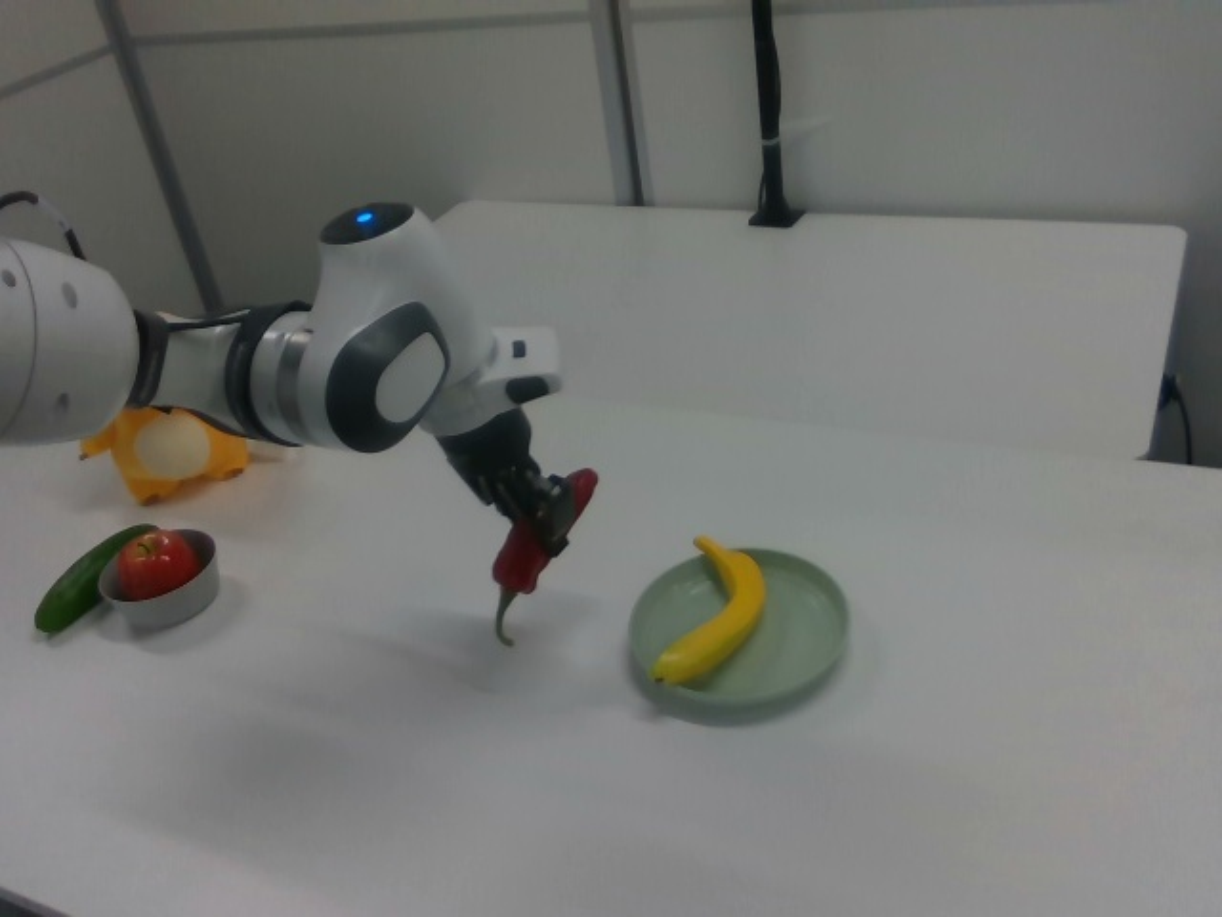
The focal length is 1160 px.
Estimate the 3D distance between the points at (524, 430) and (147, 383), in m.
0.297
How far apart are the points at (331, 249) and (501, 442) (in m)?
0.210
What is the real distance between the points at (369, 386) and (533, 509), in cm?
25.3
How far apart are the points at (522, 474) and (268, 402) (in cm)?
22.9
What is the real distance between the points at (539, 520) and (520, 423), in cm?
9.9
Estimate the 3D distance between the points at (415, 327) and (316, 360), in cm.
7.1
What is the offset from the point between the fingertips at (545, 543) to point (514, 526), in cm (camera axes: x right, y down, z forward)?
-2.7, -1.6, -0.8
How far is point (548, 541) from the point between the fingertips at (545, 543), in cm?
3.4
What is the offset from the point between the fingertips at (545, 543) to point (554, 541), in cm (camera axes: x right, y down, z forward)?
1.1, -0.5, -3.9
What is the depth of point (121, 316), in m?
0.615
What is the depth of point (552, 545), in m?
1.022
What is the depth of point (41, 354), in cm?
57.2
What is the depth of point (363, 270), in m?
0.790
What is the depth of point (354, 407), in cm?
77.2
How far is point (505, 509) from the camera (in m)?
1.028
